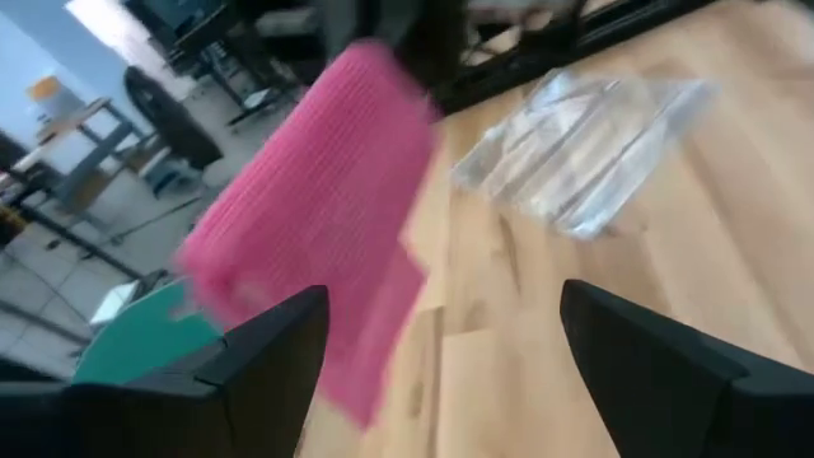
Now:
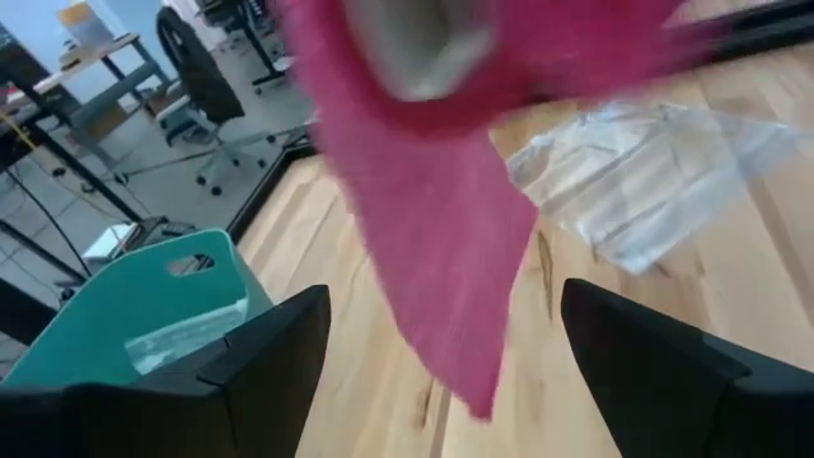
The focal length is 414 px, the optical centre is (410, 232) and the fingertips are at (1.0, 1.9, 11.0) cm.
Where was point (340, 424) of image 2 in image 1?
[345, 428]
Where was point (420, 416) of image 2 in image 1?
[415, 407]
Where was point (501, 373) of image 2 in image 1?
[482, 354]
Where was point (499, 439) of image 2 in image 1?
[485, 418]
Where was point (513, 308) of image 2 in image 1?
[483, 289]
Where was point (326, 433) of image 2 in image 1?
[331, 434]
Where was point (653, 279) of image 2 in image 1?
[603, 242]
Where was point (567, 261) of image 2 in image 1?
[528, 240]
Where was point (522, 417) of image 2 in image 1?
[504, 393]
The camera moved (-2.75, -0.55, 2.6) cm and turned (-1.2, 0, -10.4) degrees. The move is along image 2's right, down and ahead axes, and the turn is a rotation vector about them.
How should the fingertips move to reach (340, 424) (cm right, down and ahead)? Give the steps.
In image 1: (345, 428)
Lens distortion: small
With the camera's turn undone = (345, 428) rotated by (1.2, 0, 10.4) degrees = (312, 403)
Disparity in x = 312 - 340 = -28 px
Pixels from centre = 312 - 410 = -98 px
Depth = (focal length * move right - pixels from centre * move ahead) / disparity = (414 * (-2.75) - (-98) * 2.6) / (-28) = (-1138.5 - (-254.8)) / (-28) = -883.7 / (-28) = 31.6 cm
Right of the camera: about -5.4 cm
Down from the camera: about 14.8 cm
Offset = (right, down, depth) - fingertips = (-5.4, 14.8, 31.6) - (1.0, 1.9, 11.0) = (-6.4, 12.9, 20.6) cm
Is that point where the fingertips would close? no
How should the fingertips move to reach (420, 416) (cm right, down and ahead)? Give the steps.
In image 1: (415, 407)
Lens distortion: small
With the camera's turn undone = (415, 407) rotated by (1.2, 0, 10.4) degrees = (384, 395)
Disparity in x = 384 - 420 = -36 px
Pixels from centre = 384 - 410 = -26 px
Depth = (focal length * move right - pixels from centre * move ahead) / disparity = (414 * (-2.75) - (-26) * 2.6) / (-36) = (-1138.5 - (-67.6)) / (-36) = -1070.9 / (-36) = 29.7 cm
Right of the camera = (x - centre x) * depth / focal length = (420 - 410) * 29.7 / 414 = 0.7 cm
Down from the camera = (y - centre y) * depth / focal length = (416 - 232) * 29.7 / 414 = 13.2 cm
Offset = (right, down, depth) - fingertips = (0.7, 13.2, 29.7) - (1.0, 1.9, 11.0) = (-0.3, 11.3, 18.7) cm
Is that point where the fingertips would close? no
